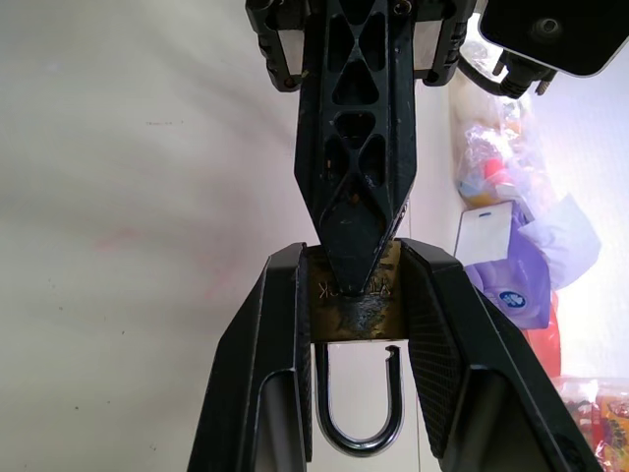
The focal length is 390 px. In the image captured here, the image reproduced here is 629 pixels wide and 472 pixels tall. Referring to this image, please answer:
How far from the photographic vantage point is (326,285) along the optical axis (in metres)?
0.090

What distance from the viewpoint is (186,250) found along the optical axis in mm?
173

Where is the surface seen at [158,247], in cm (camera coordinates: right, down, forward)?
(-6.4, 0.5, 16.4)

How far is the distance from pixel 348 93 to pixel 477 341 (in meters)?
0.065

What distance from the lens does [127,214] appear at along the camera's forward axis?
157 mm

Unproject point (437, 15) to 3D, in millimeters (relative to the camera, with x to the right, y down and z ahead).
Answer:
(34, -59, 103)

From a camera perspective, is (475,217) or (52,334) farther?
(475,217)

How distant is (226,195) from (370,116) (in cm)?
11.9

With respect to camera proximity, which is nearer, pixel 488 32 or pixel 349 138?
pixel 349 138

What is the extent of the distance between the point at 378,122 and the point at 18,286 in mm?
123

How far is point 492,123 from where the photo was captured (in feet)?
1.443

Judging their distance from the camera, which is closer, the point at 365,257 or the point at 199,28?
the point at 365,257

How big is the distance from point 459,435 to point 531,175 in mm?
454

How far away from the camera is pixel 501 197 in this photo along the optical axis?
397 millimetres

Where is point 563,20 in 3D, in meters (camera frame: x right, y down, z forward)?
(0.079, -0.067, 0.119)

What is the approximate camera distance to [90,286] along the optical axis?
0.460 feet

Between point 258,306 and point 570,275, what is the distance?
0.415 meters

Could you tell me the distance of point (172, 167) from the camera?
0.178 metres

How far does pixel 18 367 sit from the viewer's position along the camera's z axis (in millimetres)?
119

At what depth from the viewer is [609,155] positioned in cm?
58.7

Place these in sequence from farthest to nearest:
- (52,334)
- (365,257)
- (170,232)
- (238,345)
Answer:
1. (170,232)
2. (52,334)
3. (365,257)
4. (238,345)

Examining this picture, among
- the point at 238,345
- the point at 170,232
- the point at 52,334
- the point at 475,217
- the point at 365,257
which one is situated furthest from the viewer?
the point at 475,217
